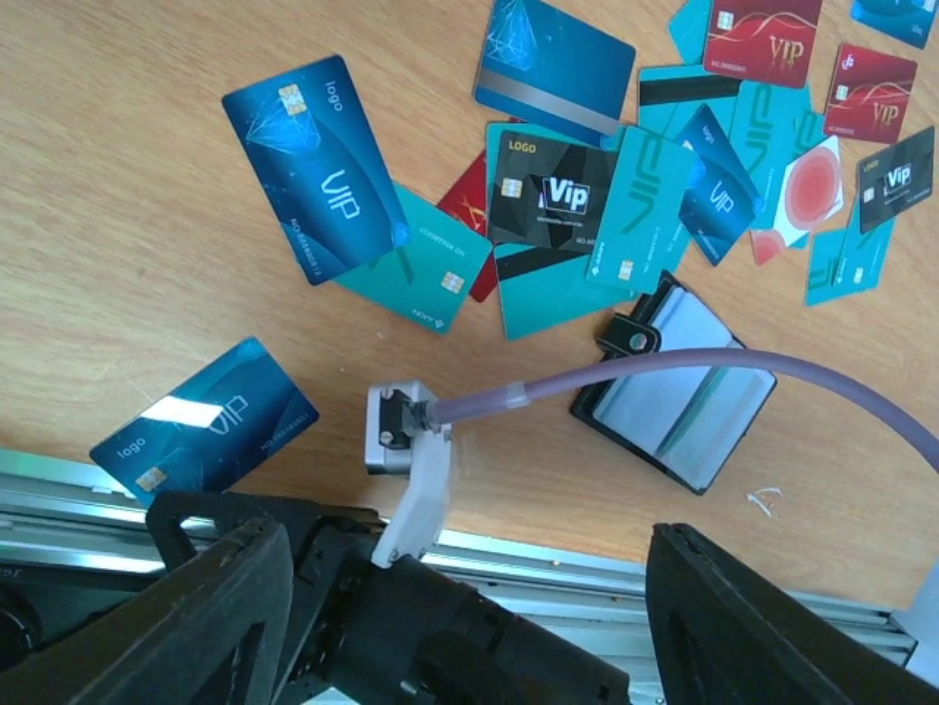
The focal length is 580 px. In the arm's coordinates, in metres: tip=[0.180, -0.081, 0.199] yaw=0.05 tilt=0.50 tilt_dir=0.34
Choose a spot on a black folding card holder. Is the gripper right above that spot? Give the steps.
Black folding card holder: at (690, 398)
Spot straight below the gripper: (273, 304)
Gap right in the image ≈ 0.253 m
Gap up in the image ≈ -0.087 m
Image right, in the arm's axes = (cos(yaw), sin(yaw)) = (cos(0.05), sin(0.05)) = (0.999, 0.050)
Image up, in the arm's axes = (-sin(yaw), cos(yaw)) = (-0.050, 0.999)
Move = gap right × image right + gap up × image up = 0.253 × (0.999, 0.050) + (-0.087) × (-0.050, 0.999) = (0.257, -0.074) m
New position = tip + move = (0.180, -0.081) + (0.257, -0.074) = (0.437, -0.155) m
Distance to move = √(0.257² + (-0.074)²) = 0.267 m
Lined up (within 0.02 m)? 0.267 ≥ 0.02, so no
